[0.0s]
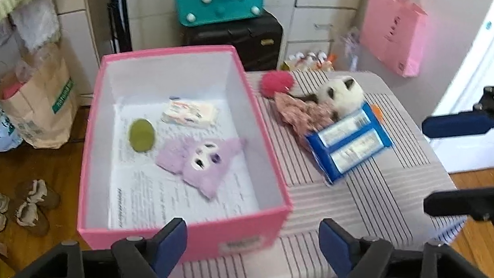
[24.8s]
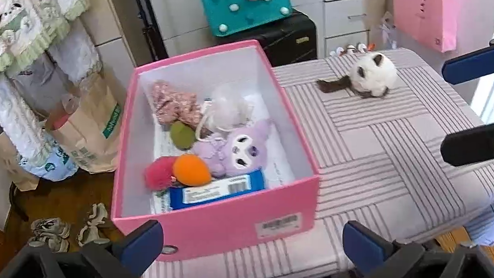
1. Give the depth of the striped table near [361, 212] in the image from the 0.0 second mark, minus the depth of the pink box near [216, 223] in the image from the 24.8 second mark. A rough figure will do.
13 cm
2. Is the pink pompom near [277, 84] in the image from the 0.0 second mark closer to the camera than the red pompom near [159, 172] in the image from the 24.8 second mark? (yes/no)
no
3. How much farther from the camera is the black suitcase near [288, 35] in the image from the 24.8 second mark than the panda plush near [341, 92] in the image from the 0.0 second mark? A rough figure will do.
51 cm
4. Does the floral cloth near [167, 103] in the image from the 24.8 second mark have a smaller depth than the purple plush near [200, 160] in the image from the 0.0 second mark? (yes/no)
no
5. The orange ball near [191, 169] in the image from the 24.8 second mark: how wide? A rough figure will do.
4 cm
